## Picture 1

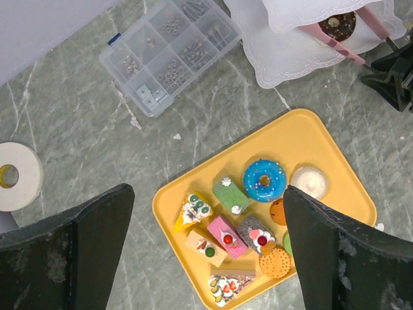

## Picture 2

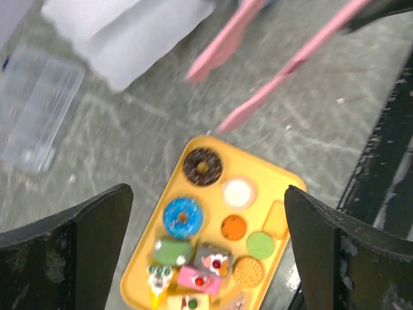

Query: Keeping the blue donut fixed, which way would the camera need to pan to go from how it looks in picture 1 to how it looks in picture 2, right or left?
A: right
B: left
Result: A
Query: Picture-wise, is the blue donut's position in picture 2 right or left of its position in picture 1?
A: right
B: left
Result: B
